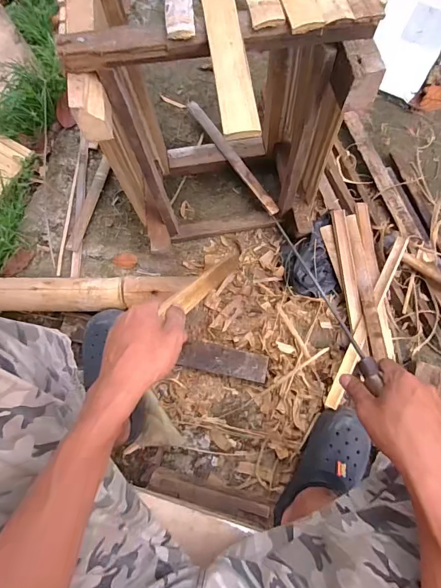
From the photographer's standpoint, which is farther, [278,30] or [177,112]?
[177,112]

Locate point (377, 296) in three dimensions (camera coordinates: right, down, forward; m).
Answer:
(0.329, 0.003, 0.749)

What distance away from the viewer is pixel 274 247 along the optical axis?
836mm

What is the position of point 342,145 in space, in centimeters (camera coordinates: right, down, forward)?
(30.4, -37.3, 86.5)

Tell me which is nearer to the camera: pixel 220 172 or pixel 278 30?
pixel 278 30

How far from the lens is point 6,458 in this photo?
0.364 metres

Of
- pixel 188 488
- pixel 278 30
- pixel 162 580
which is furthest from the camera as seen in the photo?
pixel 188 488

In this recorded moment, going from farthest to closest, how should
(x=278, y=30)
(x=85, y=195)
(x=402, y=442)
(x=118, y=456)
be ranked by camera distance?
(x=85, y=195) > (x=118, y=456) > (x=278, y=30) > (x=402, y=442)

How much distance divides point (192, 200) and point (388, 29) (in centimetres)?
80.1

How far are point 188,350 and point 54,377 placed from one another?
1.024 feet

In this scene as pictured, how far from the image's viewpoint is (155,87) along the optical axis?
977 mm

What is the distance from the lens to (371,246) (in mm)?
799

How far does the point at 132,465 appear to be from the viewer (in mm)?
795

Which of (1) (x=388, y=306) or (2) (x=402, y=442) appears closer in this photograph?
(2) (x=402, y=442)

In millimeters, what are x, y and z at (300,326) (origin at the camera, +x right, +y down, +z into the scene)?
(179, 69, 811)

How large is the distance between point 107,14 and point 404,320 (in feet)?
2.589

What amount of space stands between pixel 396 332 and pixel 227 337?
1.212 feet

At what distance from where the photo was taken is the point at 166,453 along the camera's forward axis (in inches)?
31.15

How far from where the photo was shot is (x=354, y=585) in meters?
0.376

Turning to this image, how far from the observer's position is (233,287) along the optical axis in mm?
829

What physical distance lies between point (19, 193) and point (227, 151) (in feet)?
1.762

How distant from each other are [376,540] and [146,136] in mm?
756

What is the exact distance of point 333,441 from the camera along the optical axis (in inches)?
28.46
